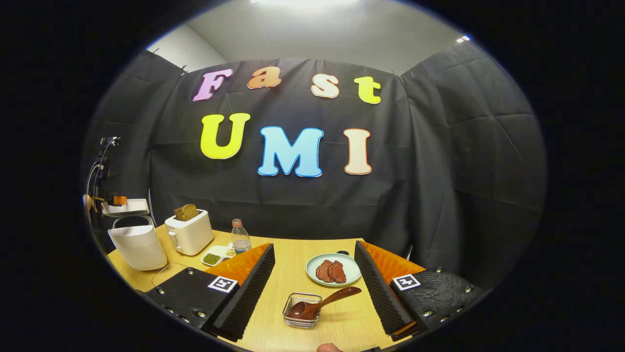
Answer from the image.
Along the camera's viewing axis, the white toaster located at 189,234 is 439 mm out.
Along the camera's viewing axis, the wooden table located at 288,274 is 457 mm out.
Along the camera's viewing axis, the small bottle located at 239,238 is 439 mm out.
Along the camera's viewing axis, the spot at pixel 229,197 is 856 mm out.
Along the camera's viewing axis, the spot at pixel 384,211 is 902 mm out.
Along the camera's viewing axis, the spot at pixel 247,68 is 868 mm out.
